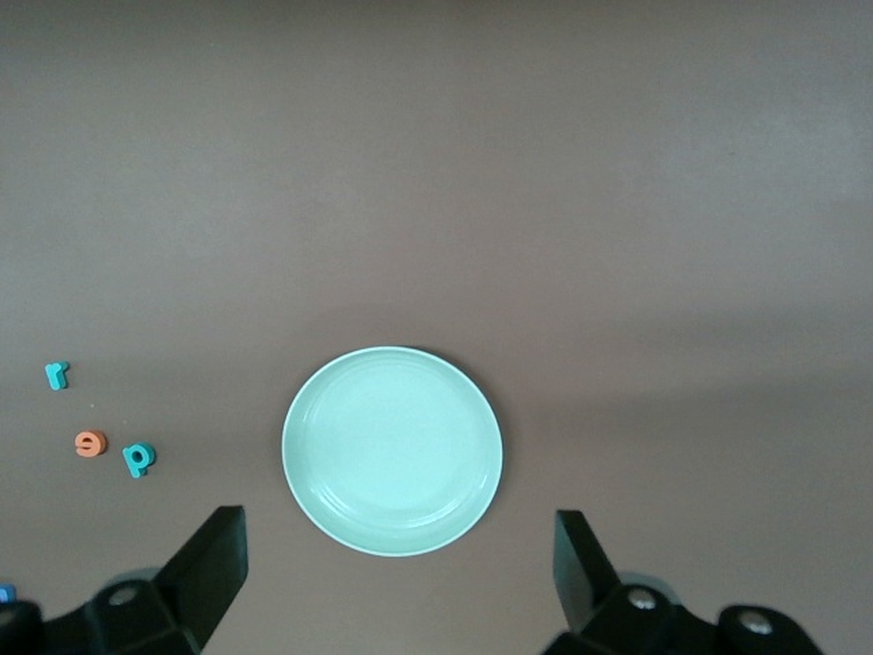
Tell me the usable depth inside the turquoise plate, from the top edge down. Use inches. 0.7 inches
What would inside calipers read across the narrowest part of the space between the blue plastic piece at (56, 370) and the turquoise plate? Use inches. 8.6 inches
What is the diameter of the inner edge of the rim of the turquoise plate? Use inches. 7.4 inches
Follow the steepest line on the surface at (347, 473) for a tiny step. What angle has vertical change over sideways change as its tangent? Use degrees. 1°
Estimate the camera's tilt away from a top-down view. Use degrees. 10°
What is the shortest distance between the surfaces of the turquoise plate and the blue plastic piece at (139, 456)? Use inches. 5.3 inches
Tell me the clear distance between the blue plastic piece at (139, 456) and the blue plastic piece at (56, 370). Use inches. 3.2 inches
